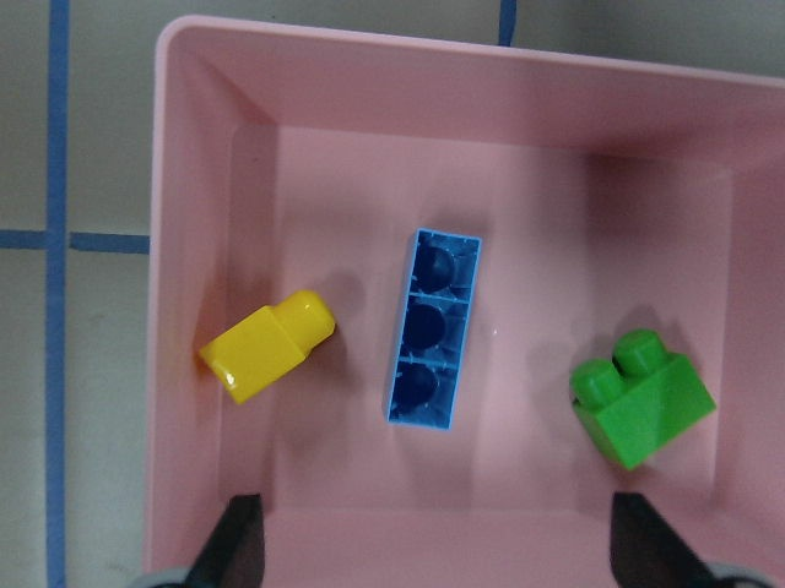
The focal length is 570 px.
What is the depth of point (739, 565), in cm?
28.8
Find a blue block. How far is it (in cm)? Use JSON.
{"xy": [443, 266], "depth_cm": 29.0}
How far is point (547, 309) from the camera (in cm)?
33.9
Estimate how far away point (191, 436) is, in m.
0.265
